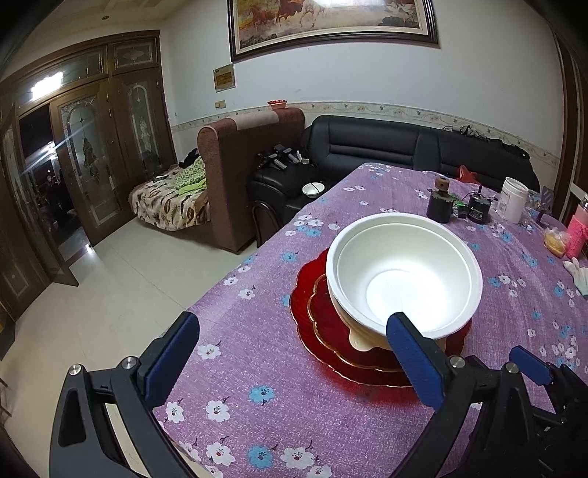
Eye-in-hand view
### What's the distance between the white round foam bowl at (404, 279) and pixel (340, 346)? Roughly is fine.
Somewhere around 97 mm.

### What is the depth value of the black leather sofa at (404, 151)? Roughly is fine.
It's about 1277 mm away.

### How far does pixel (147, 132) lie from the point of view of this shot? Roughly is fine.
It's roughly 2203 mm from the lens.

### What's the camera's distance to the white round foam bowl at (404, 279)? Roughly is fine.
I'd estimate 218 mm.

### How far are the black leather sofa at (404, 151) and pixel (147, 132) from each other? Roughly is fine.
Close to 2933 mm.

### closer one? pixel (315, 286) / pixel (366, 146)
Pixel (315, 286) is closer to the camera.

